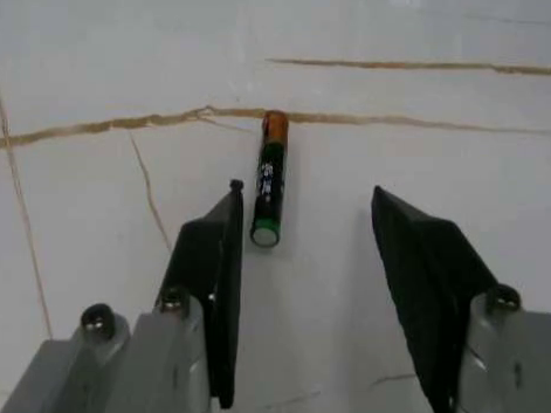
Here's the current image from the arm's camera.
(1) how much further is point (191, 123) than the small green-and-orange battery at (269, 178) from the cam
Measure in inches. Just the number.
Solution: 0.9
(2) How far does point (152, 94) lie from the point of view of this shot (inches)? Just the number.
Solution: 6.0
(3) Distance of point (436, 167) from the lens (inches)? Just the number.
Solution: 5.4
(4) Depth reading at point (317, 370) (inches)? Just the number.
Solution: 4.0
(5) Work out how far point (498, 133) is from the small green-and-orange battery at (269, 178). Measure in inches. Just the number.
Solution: 3.7
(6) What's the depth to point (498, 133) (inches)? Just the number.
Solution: 5.8
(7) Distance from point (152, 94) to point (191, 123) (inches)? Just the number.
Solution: 0.8
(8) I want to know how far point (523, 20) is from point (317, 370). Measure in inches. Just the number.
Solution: 6.9
